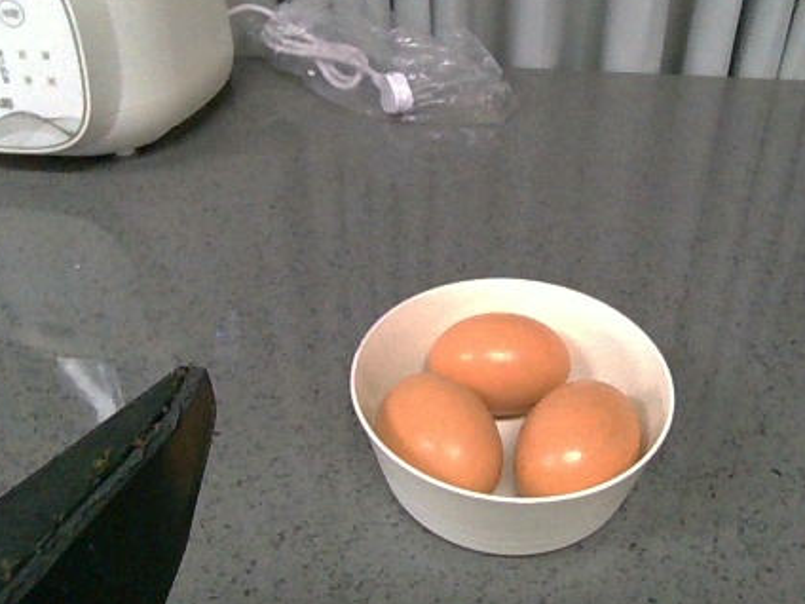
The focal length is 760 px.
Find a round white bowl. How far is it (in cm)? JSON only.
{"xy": [502, 527], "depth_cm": 24.7}
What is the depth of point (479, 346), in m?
0.300
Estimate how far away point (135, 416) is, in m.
0.085
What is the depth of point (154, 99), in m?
0.503
